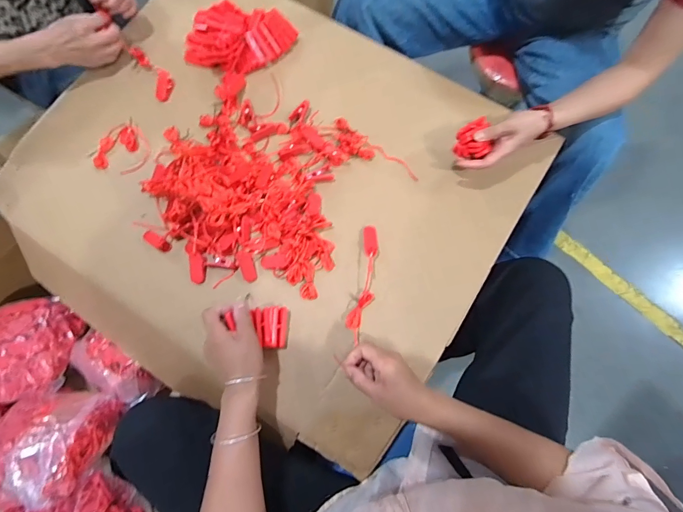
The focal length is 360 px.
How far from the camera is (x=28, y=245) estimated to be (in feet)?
2.085

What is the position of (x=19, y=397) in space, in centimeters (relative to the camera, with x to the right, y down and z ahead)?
(-54.5, 24.0, 62.4)

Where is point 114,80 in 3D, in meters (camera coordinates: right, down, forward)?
(-0.427, -0.331, 0.699)

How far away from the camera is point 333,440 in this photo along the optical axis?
1.728 feet

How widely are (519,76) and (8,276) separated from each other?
4.440ft

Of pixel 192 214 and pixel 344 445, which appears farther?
pixel 192 214

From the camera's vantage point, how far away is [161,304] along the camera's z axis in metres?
0.567

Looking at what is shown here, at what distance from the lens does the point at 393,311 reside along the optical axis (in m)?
0.586

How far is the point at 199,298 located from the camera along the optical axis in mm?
572

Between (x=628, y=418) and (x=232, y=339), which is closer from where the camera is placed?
(x=232, y=339)

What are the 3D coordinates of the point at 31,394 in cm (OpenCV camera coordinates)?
(-52.9, 23.7, 63.0)

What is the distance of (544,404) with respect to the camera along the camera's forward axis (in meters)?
0.536

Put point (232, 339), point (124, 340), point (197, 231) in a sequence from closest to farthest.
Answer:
point (232, 339)
point (197, 231)
point (124, 340)

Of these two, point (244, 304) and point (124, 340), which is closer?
point (244, 304)

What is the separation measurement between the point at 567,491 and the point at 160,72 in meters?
0.853

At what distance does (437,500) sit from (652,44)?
2.337 ft

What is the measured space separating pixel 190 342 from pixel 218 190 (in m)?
0.235

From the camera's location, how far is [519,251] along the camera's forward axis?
2.701ft

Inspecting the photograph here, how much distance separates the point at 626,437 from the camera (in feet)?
2.794

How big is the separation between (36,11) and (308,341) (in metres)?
0.854

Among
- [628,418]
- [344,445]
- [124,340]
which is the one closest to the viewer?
[344,445]

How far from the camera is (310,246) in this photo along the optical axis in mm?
567

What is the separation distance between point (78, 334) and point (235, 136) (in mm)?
495
